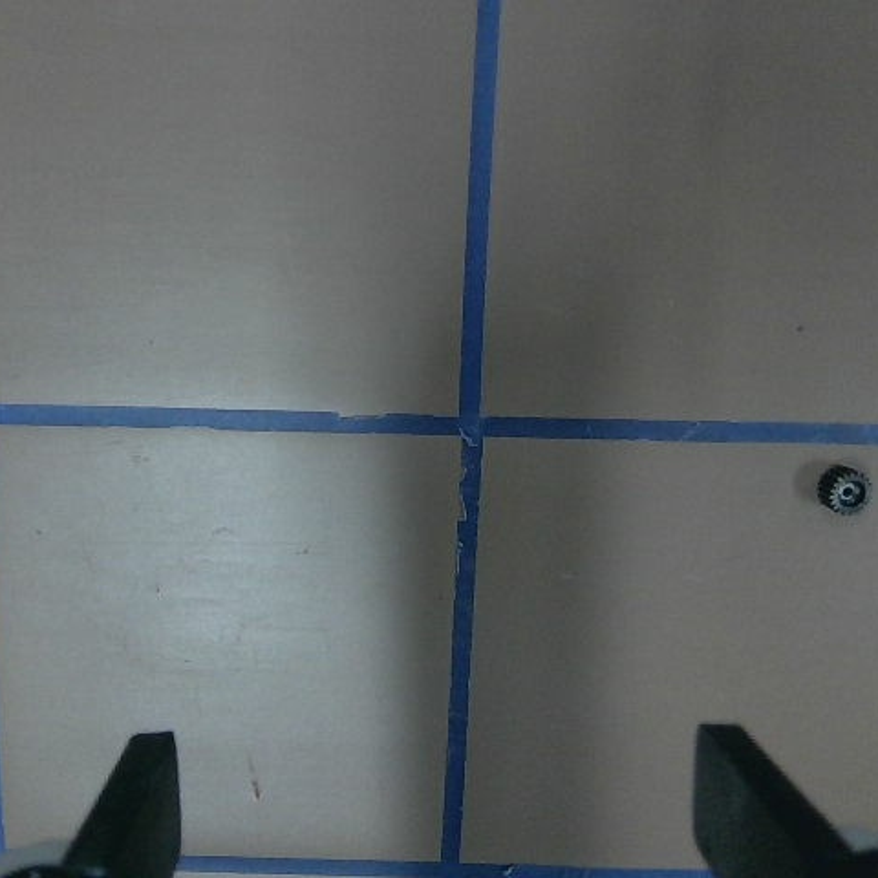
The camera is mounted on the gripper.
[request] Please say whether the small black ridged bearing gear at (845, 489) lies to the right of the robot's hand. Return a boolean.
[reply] true
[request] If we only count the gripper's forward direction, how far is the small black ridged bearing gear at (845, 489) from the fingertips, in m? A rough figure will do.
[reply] Projected onto the approach axis, the distance from the fingertips to the small black ridged bearing gear at (845, 489) comes to 0.24 m.
